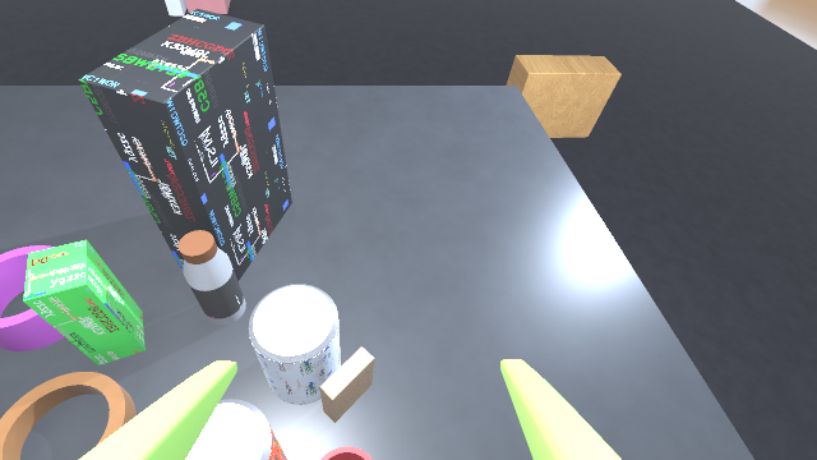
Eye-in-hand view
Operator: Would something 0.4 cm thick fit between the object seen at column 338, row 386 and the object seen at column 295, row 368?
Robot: yes
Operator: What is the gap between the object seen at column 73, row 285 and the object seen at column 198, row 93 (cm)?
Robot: 6.2
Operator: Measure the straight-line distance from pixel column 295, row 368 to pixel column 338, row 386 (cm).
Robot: 4.3
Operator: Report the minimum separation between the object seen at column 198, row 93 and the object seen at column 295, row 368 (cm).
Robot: 9.8
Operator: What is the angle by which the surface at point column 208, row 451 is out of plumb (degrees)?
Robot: 90
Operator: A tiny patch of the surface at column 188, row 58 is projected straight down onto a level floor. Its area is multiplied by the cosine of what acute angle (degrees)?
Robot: 0
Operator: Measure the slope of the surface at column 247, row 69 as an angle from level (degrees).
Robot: 90
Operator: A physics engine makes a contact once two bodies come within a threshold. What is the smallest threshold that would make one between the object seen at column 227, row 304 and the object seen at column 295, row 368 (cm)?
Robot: 6.0
